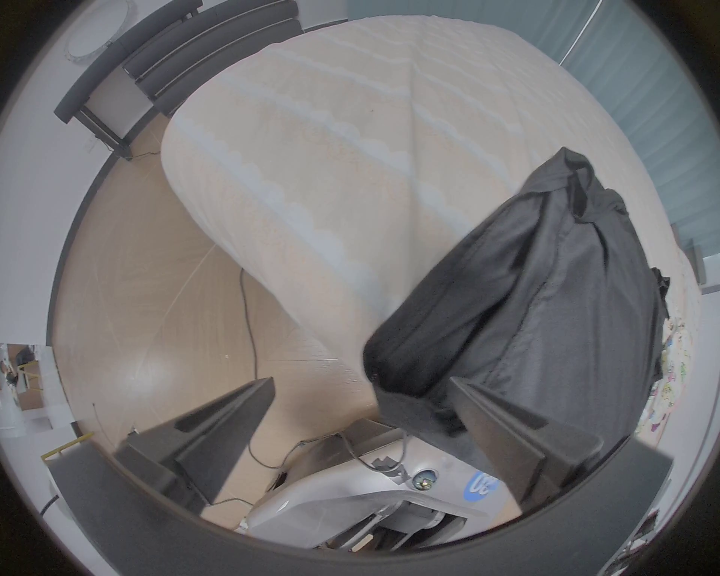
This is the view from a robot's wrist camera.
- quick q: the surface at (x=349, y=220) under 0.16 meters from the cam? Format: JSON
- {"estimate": true}
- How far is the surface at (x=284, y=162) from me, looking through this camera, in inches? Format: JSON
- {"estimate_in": 4.8}
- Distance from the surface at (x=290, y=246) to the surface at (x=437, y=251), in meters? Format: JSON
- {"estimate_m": 0.092}
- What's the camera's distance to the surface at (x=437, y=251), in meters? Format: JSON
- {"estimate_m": 0.114}
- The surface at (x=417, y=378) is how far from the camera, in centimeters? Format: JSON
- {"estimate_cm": 11.1}
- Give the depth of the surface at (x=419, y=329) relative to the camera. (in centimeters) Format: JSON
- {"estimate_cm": 10.8}
